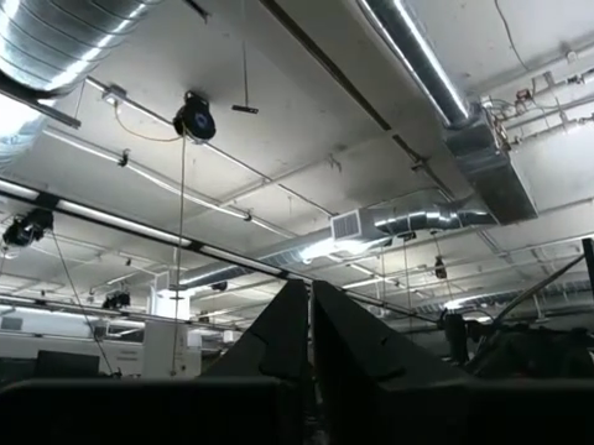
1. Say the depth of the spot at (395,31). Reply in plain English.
Looking through the camera, the spot at (395,31) is about 1.95 metres away.
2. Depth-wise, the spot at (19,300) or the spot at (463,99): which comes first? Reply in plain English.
Between the spot at (463,99) and the spot at (19,300), the nearer to the camera turns out to be the spot at (463,99).
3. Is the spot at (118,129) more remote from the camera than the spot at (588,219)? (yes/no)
No
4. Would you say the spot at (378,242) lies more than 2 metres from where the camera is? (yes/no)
Yes
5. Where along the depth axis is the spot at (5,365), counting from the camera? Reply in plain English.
The spot at (5,365) lies at roughly 4.55 metres from the camera.
